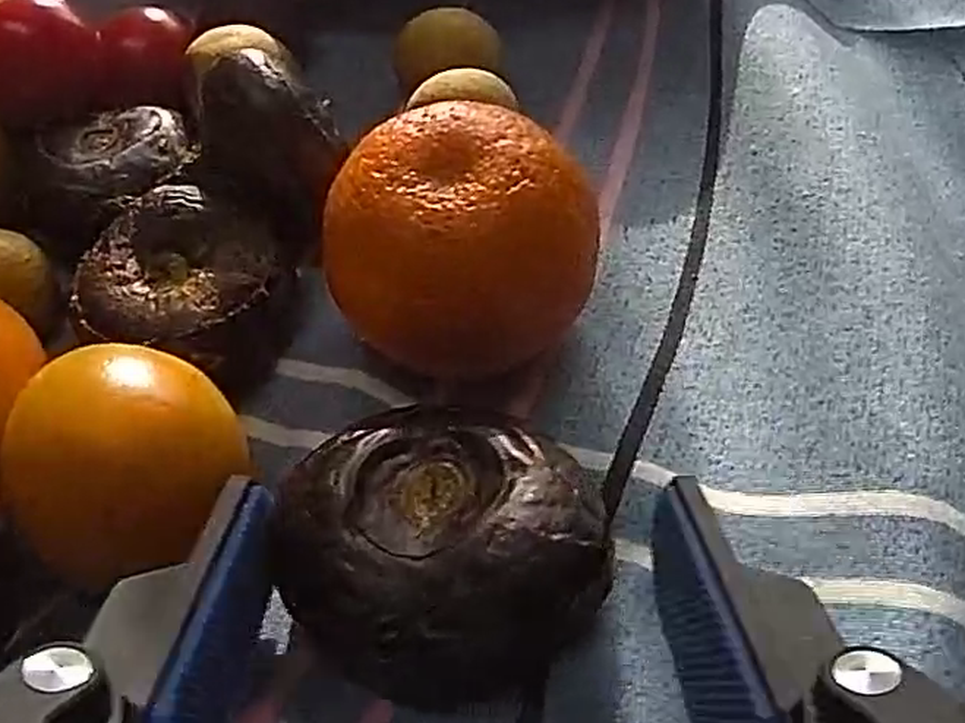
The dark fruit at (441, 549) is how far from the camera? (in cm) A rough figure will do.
About 11 cm

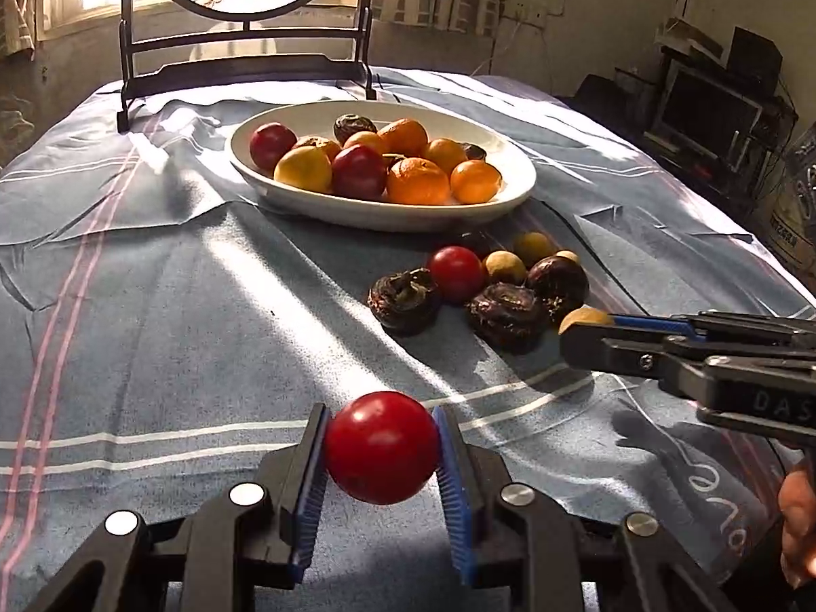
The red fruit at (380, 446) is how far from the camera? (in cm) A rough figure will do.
About 10 cm

